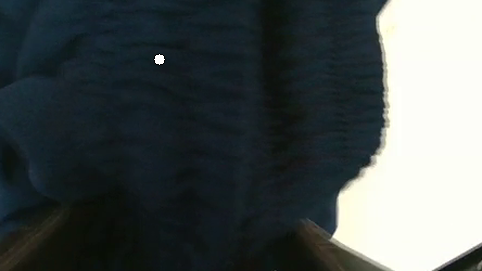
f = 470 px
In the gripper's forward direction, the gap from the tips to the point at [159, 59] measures 2.1 cm.
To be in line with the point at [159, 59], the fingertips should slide 0.4 cm left.
